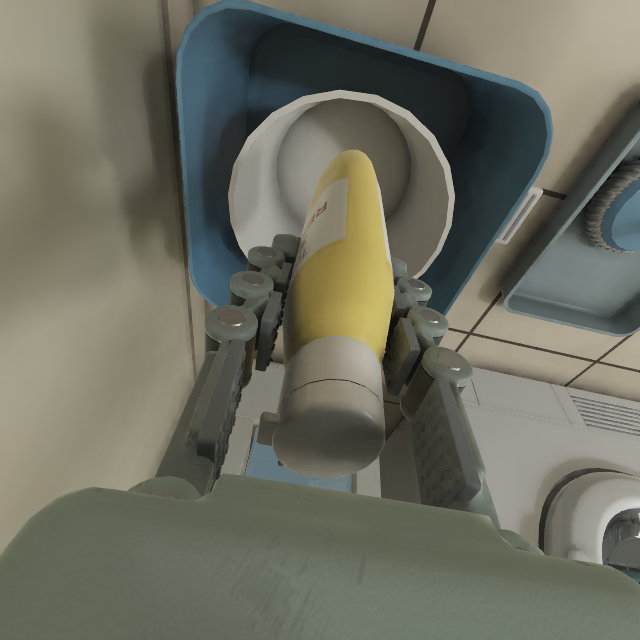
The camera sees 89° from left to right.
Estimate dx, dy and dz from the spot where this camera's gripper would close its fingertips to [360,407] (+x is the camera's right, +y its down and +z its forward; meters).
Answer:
(0.002, 0.037, -0.073)

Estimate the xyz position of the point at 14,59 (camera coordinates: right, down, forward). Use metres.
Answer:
(-0.189, -0.161, 0.202)

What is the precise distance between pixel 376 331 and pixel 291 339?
0.089ft

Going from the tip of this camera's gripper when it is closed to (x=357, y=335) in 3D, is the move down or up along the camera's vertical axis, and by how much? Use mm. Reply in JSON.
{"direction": "down", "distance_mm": 20}

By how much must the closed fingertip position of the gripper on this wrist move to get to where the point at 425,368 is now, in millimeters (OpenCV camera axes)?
(24, 31, -51)

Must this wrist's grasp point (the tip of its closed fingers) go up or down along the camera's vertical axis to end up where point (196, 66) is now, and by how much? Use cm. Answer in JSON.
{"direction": "up", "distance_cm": 17.5}

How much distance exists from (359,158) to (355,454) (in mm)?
150

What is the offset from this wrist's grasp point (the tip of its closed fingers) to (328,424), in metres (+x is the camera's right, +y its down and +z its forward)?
(-0.005, 0.041, -0.070)

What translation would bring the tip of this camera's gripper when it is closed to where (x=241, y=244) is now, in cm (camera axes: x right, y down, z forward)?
(-8.8, -6.1, 18.5)

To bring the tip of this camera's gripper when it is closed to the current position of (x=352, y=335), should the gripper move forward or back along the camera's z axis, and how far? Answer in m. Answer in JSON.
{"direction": "back", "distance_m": 0.057}

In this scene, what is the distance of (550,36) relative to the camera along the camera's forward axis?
0.379 m

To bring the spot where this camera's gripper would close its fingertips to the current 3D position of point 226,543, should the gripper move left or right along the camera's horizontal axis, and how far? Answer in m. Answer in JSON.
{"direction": "left", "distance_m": 0.018}

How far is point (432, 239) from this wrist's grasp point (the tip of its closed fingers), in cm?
21.8

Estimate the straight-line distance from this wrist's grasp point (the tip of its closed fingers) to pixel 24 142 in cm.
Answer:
24.3

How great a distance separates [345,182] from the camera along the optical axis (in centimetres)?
14.5

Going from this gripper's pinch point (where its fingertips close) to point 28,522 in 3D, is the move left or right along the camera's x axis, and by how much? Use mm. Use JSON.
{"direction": "left", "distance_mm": 40}

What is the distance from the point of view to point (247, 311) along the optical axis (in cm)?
9.7

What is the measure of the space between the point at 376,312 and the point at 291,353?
0.099 ft

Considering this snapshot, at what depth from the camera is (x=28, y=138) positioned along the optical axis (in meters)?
0.222

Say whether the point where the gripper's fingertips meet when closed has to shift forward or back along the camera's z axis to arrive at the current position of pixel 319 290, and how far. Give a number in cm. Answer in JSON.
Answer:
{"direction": "back", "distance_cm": 4.9}
